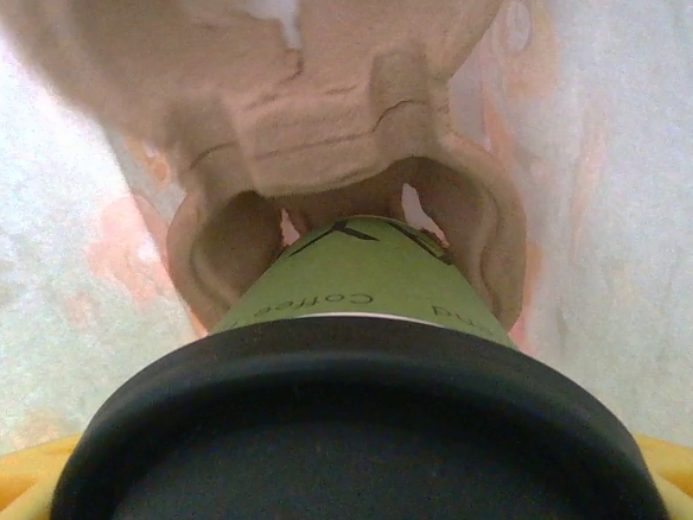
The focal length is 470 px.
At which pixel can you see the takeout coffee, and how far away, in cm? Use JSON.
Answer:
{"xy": [368, 280], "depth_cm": 7.9}

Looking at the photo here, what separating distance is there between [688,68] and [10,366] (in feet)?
1.019

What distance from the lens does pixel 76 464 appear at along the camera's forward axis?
0.061 m

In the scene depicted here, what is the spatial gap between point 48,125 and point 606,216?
0.212 m

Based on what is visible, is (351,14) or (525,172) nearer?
(351,14)

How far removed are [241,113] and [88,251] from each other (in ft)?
0.407

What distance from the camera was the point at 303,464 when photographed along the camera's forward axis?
4.8cm

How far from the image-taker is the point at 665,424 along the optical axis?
0.241m

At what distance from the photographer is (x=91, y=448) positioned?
6.0 centimetres

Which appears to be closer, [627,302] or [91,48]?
[91,48]

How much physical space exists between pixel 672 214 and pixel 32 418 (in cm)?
31.9

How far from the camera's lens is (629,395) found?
0.231 meters

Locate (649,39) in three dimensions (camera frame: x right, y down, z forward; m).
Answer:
(0.097, -0.070, 0.151)

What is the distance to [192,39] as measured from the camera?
114mm

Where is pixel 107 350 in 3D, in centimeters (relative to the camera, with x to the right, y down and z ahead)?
(-11.5, 4.4, 22.0)

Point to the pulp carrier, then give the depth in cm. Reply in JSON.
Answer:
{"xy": [322, 138], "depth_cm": 10.6}

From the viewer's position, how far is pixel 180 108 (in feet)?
0.358

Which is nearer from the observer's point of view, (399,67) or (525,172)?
(399,67)

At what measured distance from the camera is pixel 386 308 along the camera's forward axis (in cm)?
6.7
